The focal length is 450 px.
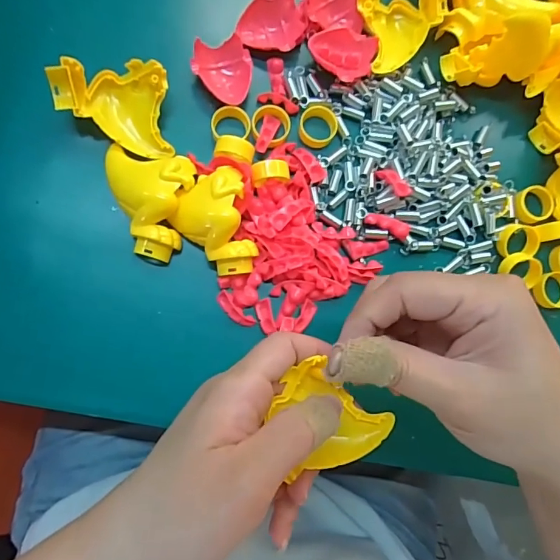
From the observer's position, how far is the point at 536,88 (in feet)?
1.06

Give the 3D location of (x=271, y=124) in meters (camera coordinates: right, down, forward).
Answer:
(-0.006, -0.104, 0.304)

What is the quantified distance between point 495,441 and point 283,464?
0.284 feet

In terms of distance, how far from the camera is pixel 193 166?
0.29 metres

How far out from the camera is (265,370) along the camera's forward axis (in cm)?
20.7

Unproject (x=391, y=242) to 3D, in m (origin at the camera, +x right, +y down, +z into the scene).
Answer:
(0.077, -0.026, 0.313)

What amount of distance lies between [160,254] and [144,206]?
0.103 feet

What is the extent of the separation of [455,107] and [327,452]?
0.25 metres

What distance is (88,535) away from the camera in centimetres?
18.5

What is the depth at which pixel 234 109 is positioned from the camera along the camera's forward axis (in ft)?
0.98

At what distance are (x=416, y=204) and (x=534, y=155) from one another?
10.8cm

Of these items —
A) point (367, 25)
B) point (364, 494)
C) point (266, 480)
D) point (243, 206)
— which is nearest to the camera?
point (266, 480)

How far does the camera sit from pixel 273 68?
0.32 metres

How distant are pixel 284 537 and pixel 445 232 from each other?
217 mm

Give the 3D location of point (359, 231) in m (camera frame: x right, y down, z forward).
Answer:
(0.054, -0.033, 0.307)

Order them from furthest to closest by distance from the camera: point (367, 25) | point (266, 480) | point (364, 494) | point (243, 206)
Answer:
point (364, 494)
point (367, 25)
point (243, 206)
point (266, 480)

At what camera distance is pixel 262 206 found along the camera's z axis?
0.29 metres

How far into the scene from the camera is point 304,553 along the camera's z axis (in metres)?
0.31

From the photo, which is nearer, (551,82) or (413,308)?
(413,308)

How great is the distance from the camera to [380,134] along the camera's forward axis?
1.032 feet

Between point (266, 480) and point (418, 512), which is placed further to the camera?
point (418, 512)

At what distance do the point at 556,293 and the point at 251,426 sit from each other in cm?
26.2
